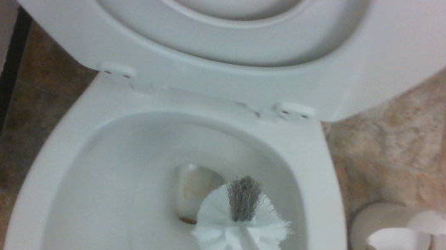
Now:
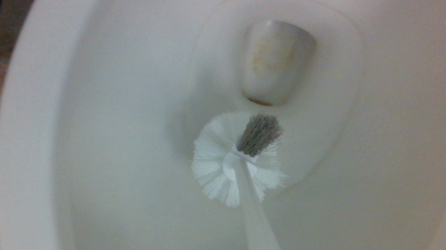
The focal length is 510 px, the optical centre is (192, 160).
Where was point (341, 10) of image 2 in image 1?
[231, 163]
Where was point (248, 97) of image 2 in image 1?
[180, 217]
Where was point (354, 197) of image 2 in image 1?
out of view
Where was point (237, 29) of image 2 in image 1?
[167, 170]
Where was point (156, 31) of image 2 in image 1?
[108, 182]
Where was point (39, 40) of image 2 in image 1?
[31, 204]
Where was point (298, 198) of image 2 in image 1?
out of view
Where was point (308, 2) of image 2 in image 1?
[211, 157]
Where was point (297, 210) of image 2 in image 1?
out of view
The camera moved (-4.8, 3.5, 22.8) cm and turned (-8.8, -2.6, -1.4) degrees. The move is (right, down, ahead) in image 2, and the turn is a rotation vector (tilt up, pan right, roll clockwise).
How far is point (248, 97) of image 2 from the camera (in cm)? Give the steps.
In image 1: (180, 217)
Lens distortion: small
With the camera's turn undone = (180, 217) rotated by (8.8, 2.6, 1.4) degrees = (203, 138)
Parallax in x = 203 - 248 = -45 px
Pixels from centre = 203 - 192 = 11 px
Depth = (focal length * move right - pixels from centre * move ahead) / parallax = (510 * (-4.8) - 11 * 22.8) / (-45) = (-2448 - 250.8) / (-45) = -2698.8 / (-45) = 60.0 cm
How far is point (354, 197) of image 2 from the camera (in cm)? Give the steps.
In image 1: out of view, so can't triangulate
Estimated depth: about 44.2 cm
